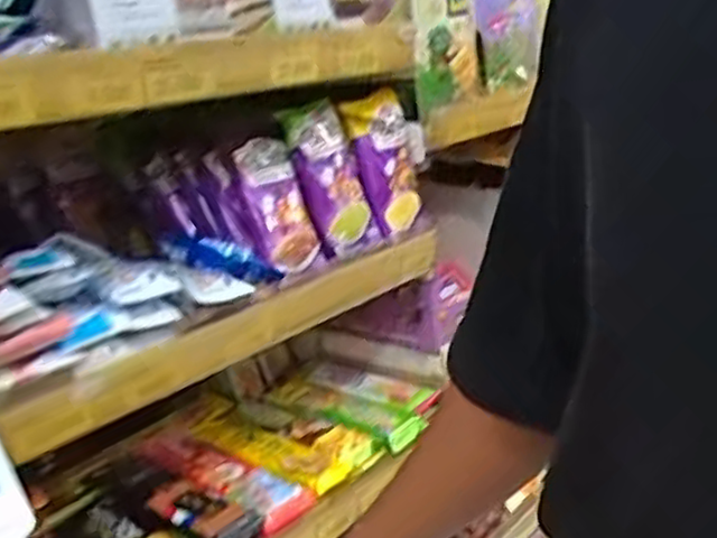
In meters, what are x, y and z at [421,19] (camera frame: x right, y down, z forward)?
(0.059, -0.232, 0.736)

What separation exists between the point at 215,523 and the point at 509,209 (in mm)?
424

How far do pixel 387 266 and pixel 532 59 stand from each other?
1.089ft

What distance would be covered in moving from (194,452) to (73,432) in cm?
27.0

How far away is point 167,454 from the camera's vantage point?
2.597 ft

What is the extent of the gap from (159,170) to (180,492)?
286mm

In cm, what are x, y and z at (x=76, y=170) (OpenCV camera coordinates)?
(-27.0, -9.4, 76.9)

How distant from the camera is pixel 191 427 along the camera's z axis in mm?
852

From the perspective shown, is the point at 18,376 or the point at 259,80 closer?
the point at 18,376

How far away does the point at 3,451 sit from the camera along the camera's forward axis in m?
0.481

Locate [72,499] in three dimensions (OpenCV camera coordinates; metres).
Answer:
(-0.266, 0.214, 0.746)

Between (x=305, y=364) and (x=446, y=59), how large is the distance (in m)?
0.381

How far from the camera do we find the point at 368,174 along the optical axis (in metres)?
0.754

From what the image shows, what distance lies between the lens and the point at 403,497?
555 millimetres

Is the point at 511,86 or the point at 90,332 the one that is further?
the point at 511,86

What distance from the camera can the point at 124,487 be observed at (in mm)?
738

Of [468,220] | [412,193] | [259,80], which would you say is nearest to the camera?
[259,80]

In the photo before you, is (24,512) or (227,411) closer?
(24,512)

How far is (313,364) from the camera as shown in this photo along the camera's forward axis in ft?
3.028

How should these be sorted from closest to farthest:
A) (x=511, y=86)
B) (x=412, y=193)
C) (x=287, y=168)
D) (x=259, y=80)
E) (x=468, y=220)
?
(x=259, y=80), (x=287, y=168), (x=412, y=193), (x=511, y=86), (x=468, y=220)

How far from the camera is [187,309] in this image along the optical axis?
58.5 centimetres

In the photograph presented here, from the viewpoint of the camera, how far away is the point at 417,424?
0.783 meters

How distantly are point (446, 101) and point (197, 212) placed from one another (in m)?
0.263
